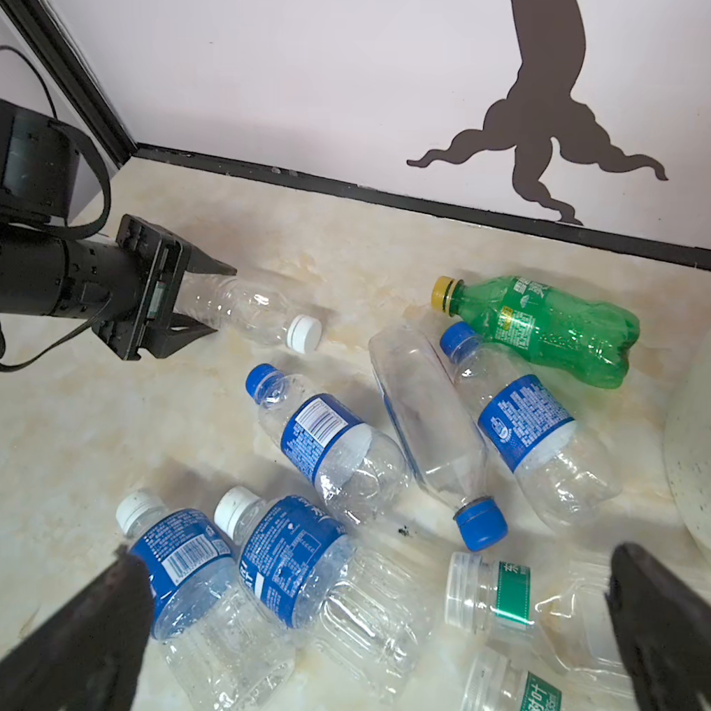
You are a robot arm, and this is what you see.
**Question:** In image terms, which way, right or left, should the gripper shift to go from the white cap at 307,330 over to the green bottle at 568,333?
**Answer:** Right

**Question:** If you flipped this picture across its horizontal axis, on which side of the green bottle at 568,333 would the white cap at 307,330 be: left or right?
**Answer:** Left

